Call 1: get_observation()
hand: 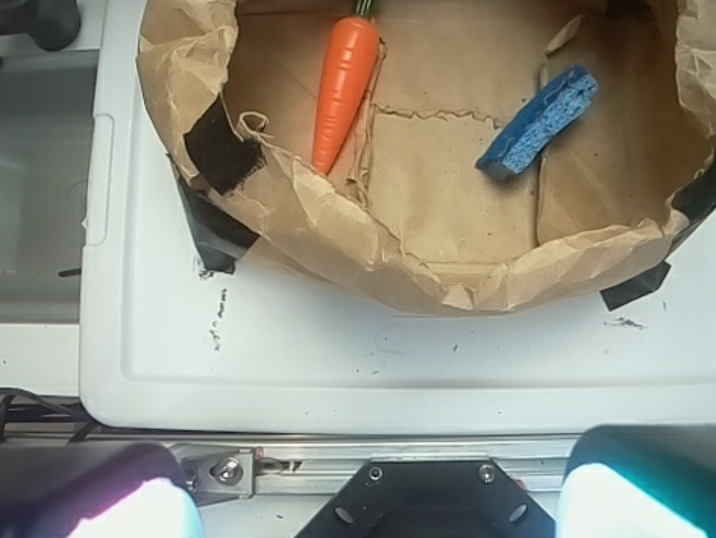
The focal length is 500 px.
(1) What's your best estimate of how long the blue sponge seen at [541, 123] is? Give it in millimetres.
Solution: 74 mm
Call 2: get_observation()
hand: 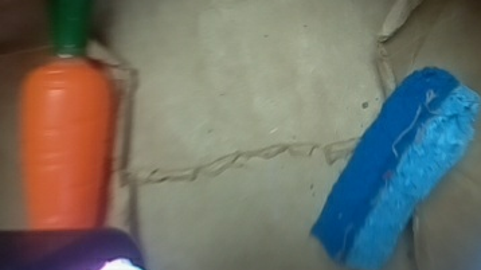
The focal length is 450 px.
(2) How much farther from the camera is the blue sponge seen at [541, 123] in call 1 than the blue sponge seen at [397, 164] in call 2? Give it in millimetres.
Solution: 132 mm
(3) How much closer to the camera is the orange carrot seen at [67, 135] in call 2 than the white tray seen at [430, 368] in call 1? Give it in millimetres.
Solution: 141 mm
